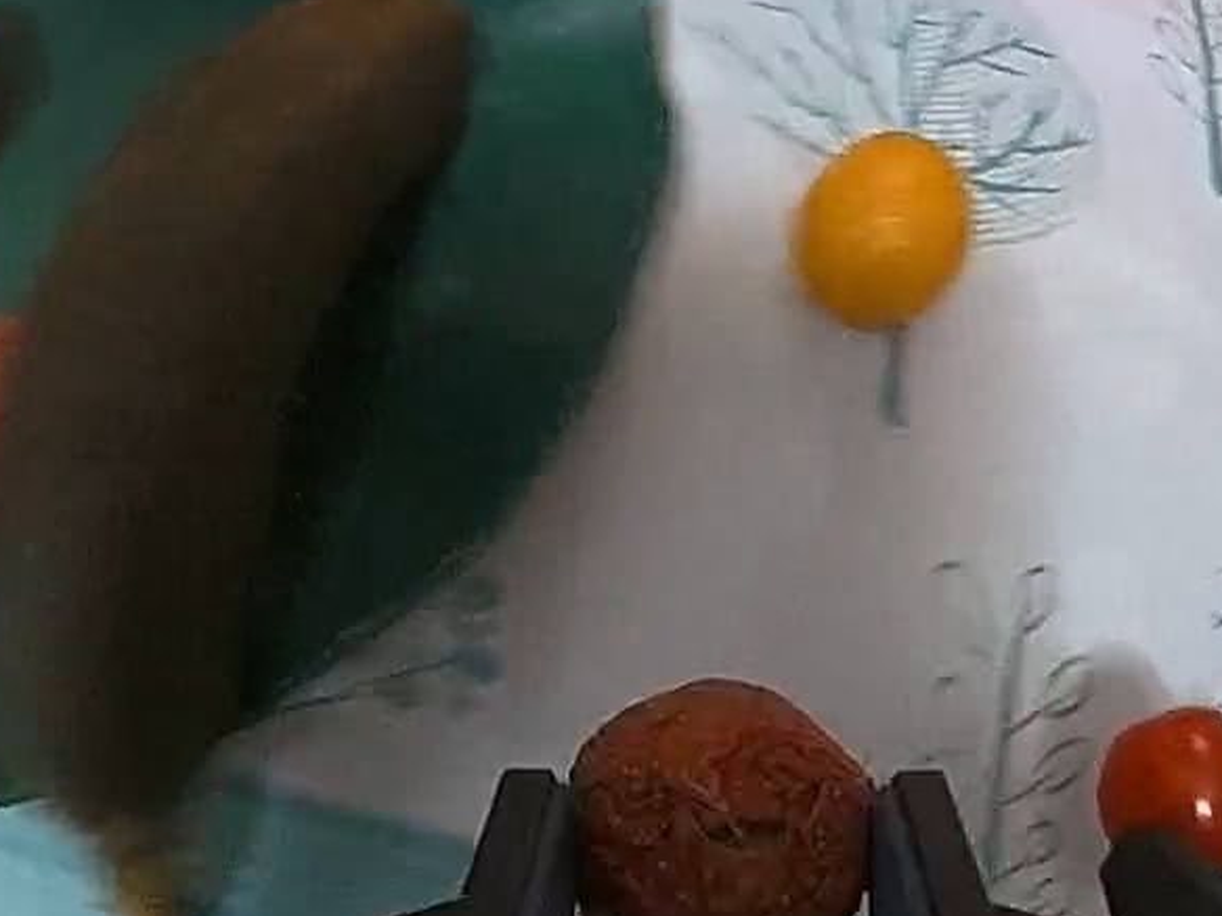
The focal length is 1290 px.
Left or right: which way does the dark banana travel to reach the wrinkled brown fruit at (722, 824) in this shot? Answer: right
The dark banana doesn't move. Which way, right or left, does the small orange at (879, 227) need to travel in the image to reach it? Answer: left
To head to the wrinkled brown fruit at (722, 824), should the dark banana move down or up in the image? Answer: down
Does the small orange at (879, 227) have a width above 0.04 m? Answer yes or no. Answer: no
The small orange at (879, 227) is fixed. To meet it, should the wrinkled brown fruit at (722, 824) go farther from the camera or closer to the camera? Reply with one of those two words. Answer: farther
